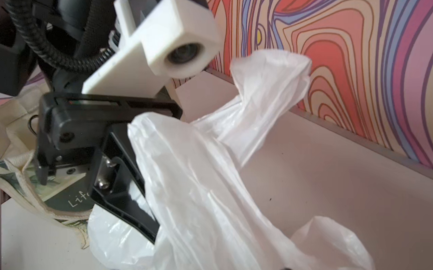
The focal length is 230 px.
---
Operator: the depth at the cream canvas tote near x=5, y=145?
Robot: 31.0 cm.
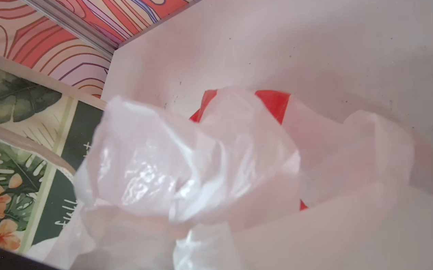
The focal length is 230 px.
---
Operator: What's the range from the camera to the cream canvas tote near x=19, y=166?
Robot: 24.1 cm.
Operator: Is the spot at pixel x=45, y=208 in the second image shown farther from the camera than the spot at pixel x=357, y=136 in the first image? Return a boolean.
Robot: False
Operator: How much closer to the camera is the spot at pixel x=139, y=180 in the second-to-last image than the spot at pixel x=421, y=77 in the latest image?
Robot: 7.3 cm.
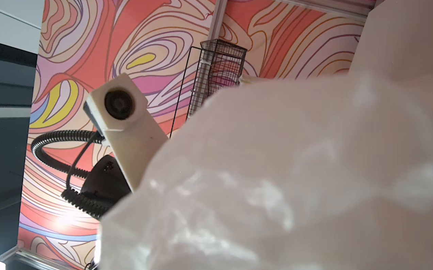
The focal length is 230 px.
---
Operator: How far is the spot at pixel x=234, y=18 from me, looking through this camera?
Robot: 70.0 cm.
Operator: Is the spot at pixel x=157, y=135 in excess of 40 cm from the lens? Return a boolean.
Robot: False
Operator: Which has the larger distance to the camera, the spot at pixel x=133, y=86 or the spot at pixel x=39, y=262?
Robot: The spot at pixel x=39, y=262.
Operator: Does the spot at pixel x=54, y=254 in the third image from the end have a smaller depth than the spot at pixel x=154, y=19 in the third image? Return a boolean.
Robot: True
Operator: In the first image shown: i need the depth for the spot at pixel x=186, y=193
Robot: 11.3 cm.
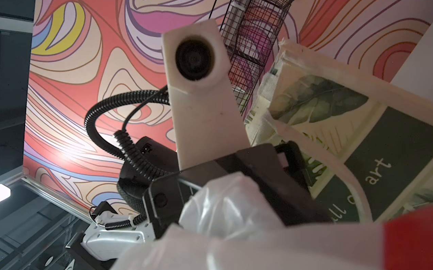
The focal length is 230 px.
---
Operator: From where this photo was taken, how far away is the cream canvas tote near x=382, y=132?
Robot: 23.9 cm.
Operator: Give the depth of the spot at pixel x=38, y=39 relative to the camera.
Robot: 69.0 cm.
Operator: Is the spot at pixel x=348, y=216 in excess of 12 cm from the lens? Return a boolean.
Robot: True
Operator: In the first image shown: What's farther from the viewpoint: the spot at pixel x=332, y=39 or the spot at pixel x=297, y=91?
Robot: The spot at pixel x=332, y=39.
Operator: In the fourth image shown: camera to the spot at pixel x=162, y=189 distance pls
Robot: 12.0 cm.
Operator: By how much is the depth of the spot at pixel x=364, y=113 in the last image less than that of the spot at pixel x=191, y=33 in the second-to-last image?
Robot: 47.1 cm.
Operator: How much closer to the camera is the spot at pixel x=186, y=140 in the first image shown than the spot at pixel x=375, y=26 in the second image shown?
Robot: 11.8 cm.
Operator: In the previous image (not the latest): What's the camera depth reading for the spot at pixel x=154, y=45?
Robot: 72.1 cm.
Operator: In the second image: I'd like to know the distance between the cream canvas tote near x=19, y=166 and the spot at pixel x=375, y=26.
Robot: 39.6 cm.
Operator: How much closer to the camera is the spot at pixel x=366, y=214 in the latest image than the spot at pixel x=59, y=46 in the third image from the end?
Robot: 35.1 cm.
